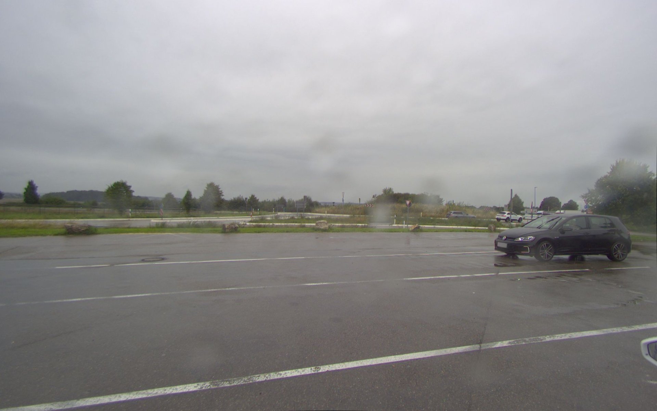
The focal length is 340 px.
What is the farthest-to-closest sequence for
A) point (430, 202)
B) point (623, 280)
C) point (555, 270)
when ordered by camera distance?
point (430, 202)
point (555, 270)
point (623, 280)

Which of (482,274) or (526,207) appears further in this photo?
(526,207)

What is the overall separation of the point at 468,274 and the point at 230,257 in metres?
6.39

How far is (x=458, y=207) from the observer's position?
62.5m

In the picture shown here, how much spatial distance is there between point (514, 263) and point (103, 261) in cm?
1105

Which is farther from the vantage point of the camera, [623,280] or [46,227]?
[46,227]

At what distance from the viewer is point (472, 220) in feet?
133

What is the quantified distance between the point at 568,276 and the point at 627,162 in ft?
78.8

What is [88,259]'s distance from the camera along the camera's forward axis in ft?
29.8

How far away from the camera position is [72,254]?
9988 millimetres

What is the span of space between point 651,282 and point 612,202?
80.0 ft

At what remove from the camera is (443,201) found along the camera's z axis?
254 feet

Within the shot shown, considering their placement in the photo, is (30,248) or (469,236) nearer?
(30,248)

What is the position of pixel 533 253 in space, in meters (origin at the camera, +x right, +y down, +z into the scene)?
(6.41, 1.37, 10.68)

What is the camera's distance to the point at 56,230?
1494cm

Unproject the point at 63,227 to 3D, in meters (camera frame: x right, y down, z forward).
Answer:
(-11.96, 0.83, 15.07)

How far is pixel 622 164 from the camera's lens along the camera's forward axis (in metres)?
25.0

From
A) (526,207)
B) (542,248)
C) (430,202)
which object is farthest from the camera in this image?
(430,202)

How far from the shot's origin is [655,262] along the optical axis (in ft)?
32.8

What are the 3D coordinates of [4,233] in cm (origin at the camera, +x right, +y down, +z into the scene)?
(-1335, 102, 1376)

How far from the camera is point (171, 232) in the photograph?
1569 centimetres

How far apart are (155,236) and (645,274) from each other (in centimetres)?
1664

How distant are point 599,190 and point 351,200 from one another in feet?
163
